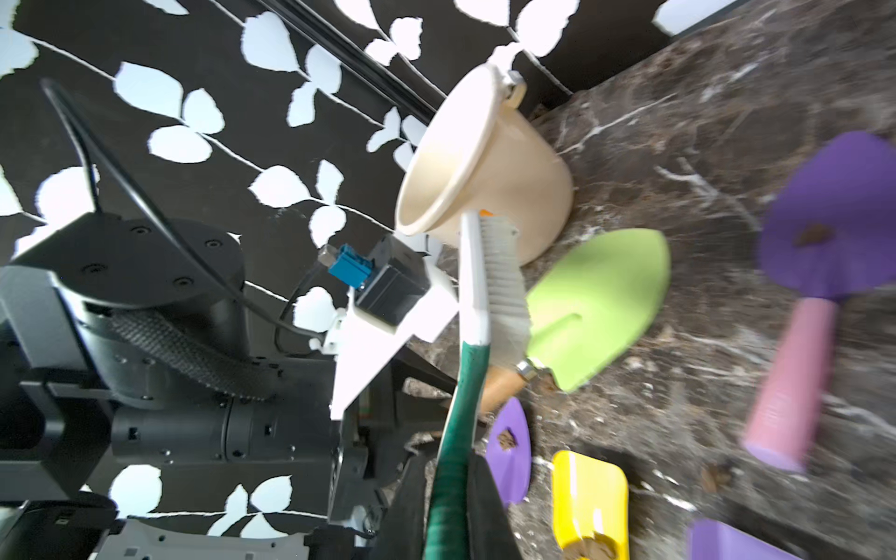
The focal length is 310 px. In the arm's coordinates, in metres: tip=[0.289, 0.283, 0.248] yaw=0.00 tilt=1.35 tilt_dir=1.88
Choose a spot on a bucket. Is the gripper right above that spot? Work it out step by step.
Bucket: pixel (483, 164)
Spot straight below the gripper: (735, 531)
Offset right in the picture ≈ -0.025 m
Offset up in the picture ≈ 0.283 m
Picture right, in the arm's axes = (cos(yaw), sin(yaw)) = (cos(0.00), sin(0.00)) = (1.000, 0.000)
Picture up, in the arm's axes = (-sin(yaw), cos(yaw)) = (0.000, 1.000)
Move = offset right × picture right + offset up × picture up = -0.025 × (1.000, 0.000) + 0.283 × (0.000, 1.000) = (-0.025, 0.283) m
Goal = tip + move = (0.289, 0.283) + (-0.025, 0.283) = (0.264, 0.566) m
Distance to move = √((-0.025)² + 0.283²) = 0.284 m
Lined up (within 0.02 m)? 0.284 ≥ 0.02, so no
